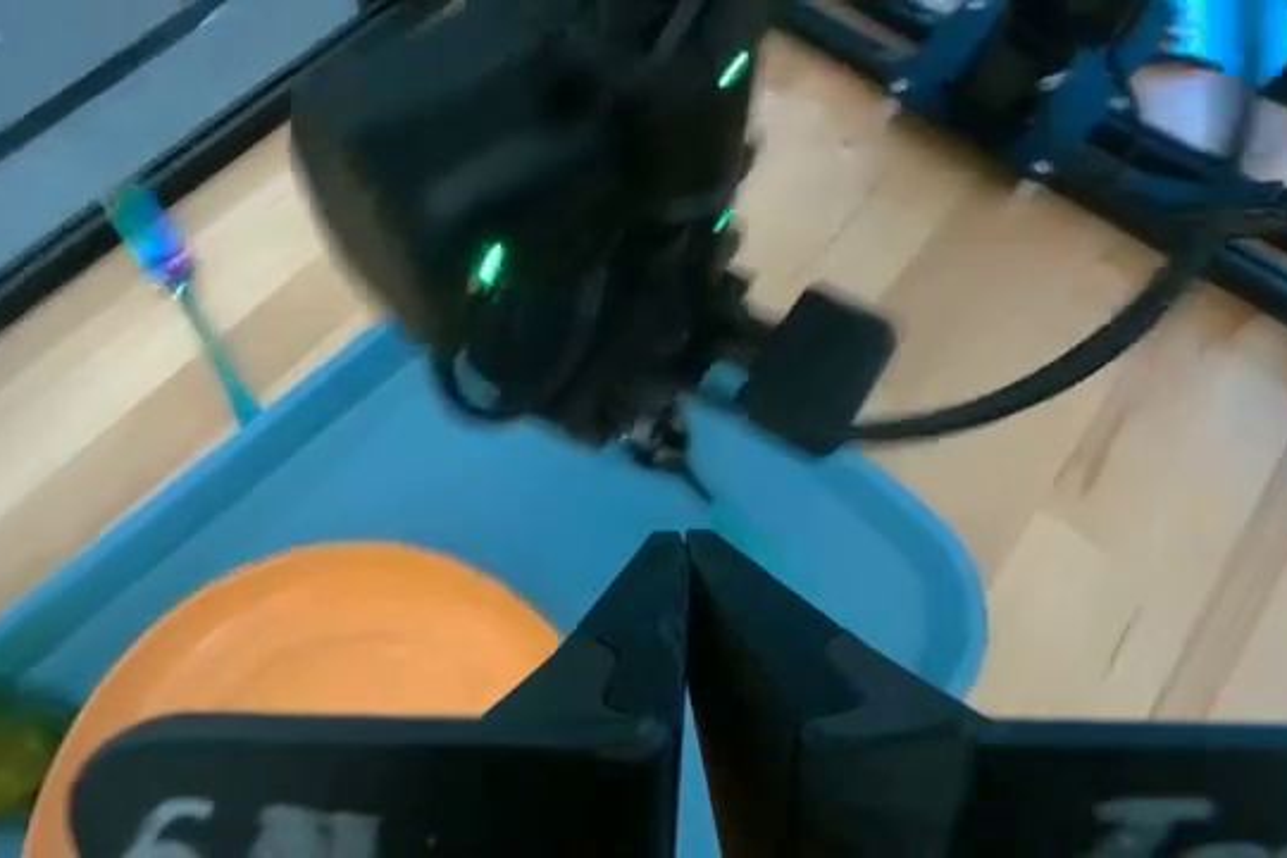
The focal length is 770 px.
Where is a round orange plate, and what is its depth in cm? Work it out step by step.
Pixel: (313, 644)
Edges: (59, 746), (507, 589)
Size in the image = sqrt((507 - 59)**2 + (746 - 589)**2) = 475 px
Real size ~ 20.6 cm
Depth = focal length * real size / size in the image = 770 * 20.6 / 475 = 33.4 cm
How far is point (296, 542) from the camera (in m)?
0.405
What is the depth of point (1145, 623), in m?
0.406
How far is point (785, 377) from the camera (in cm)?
27.2
